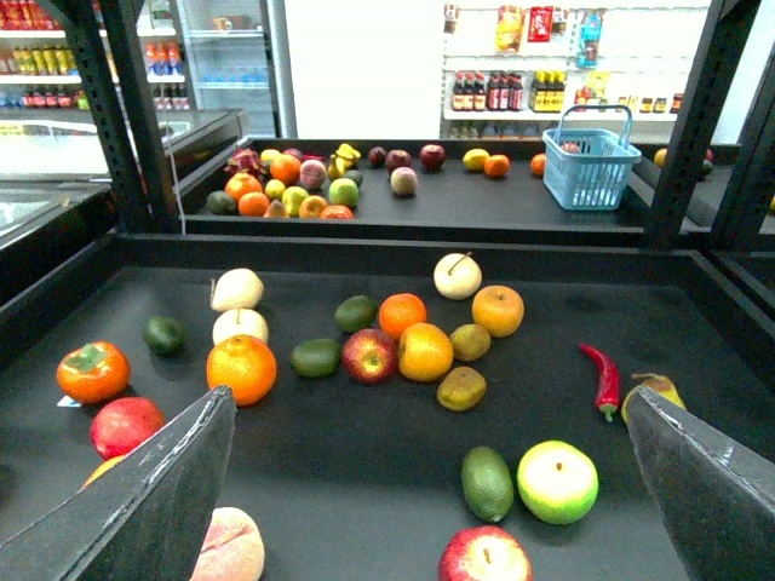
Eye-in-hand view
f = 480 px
Edge to edge, the red apple seen at (x=369, y=354) spans 79 millimetres.
The range from the camera to the red apple seen at (x=369, y=354) is 690 millimetres.
Between the lemon seen at (x=423, y=351) and the red apple seen at (x=369, y=354), the distance is 76 millimetres.
